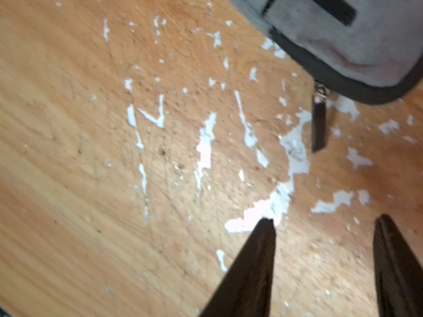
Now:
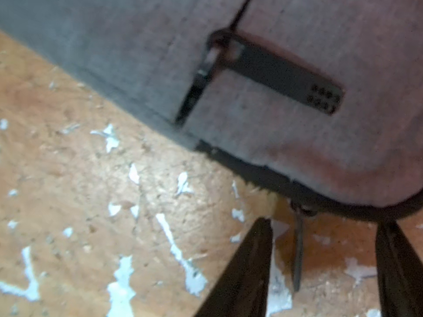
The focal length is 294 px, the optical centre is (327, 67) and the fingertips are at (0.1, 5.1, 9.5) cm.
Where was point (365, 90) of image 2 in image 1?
[369, 14]
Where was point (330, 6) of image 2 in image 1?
out of view
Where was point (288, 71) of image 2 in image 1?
out of view
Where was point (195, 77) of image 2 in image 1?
out of view
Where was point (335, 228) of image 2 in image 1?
[344, 125]
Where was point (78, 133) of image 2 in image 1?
[200, 33]
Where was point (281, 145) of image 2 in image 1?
[315, 39]
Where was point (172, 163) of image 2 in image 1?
[248, 60]
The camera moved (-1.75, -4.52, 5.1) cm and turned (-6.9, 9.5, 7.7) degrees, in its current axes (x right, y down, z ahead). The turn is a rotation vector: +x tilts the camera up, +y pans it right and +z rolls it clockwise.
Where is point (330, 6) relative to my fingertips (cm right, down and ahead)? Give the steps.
In image 1: out of view, so can't triangulate
Depth by eye ≈ 8.0 cm
Right of the camera ≈ 0.1 cm
Down from the camera ≈ -1.5 cm
Offset = (right, down, depth) - fingertips = (0.1, -1.5, 8.0) - (0.1, 5.1, 9.5) = (0.0, -6.6, -1.5) cm
Would the fingertips close on that exact spot? no
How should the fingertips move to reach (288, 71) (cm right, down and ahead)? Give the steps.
In image 1: out of view, so can't triangulate
Depth by eye ≈ 8.1 cm
Right of the camera = (x - centre x) · depth / focal length = (288 - 327) · 8.1 / 294 = -1.1 cm
Down from the camera = (y - centre y) · depth / focal length = (71 - 67) · 8.1 / 294 = 0.1 cm
Offset = (right, down, depth) - fingertips = (-1.1, 0.1, 8.1) - (0.1, 5.1, 9.5) = (-1.2, -5.0, -1.4) cm
Would the fingertips close on that exact spot? no
